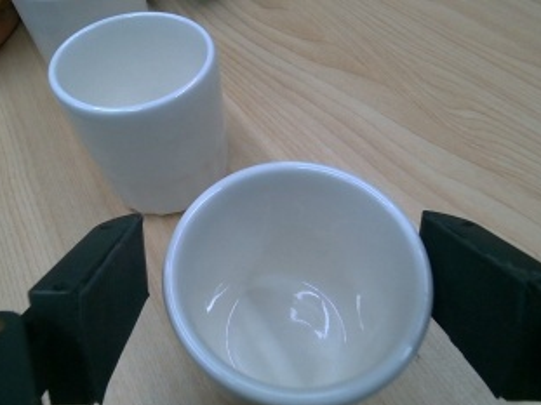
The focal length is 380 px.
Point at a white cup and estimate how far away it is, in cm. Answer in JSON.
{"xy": [298, 287], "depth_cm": 13.8}
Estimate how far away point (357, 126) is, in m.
0.21
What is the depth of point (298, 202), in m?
0.12
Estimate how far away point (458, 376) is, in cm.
13.8
